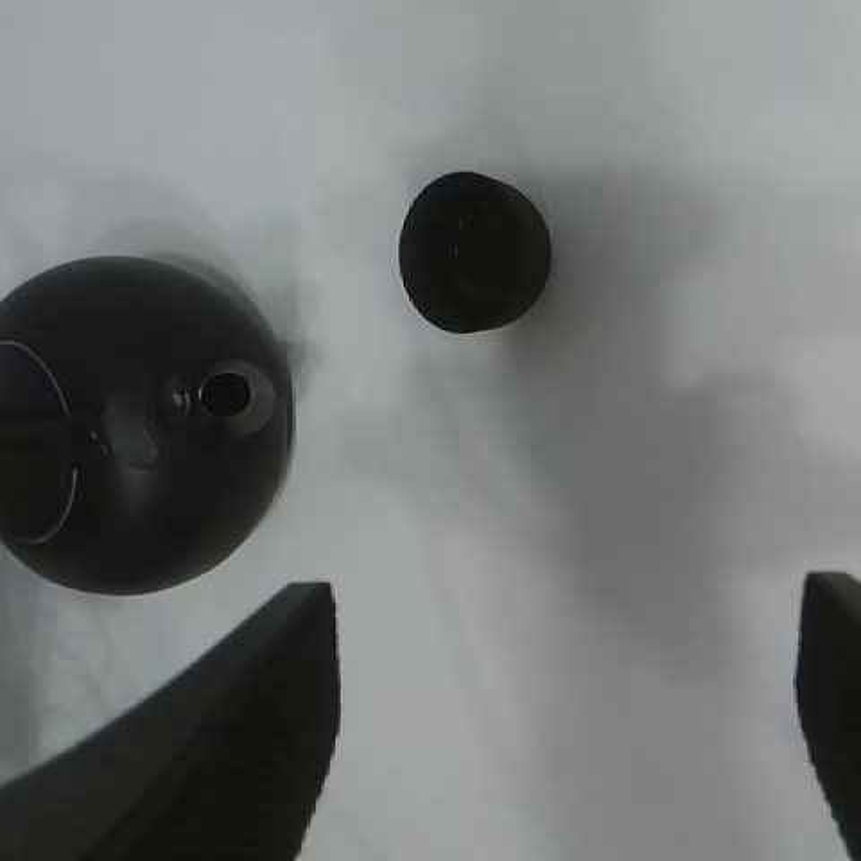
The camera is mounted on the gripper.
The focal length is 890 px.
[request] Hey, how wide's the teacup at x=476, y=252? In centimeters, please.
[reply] approximately 4.9 cm
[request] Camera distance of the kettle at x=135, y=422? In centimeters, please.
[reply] approximately 29.3 cm
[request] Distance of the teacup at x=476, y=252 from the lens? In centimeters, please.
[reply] approximately 29.5 cm
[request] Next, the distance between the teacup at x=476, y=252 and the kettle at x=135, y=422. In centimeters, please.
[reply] approximately 12.4 cm
